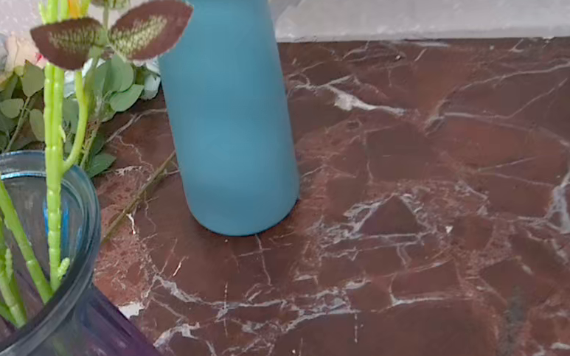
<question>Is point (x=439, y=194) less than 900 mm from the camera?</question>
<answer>yes</answer>
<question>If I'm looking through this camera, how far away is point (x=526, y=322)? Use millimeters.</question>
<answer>I'd say 389 mm.</answer>
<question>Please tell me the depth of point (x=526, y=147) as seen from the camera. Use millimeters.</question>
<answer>It's about 493 mm away.</answer>
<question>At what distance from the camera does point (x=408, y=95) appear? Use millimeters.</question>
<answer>Roughly 550 mm from the viewpoint.</answer>
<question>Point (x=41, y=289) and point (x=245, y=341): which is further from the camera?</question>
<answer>Point (x=245, y=341), it's more distant.</answer>
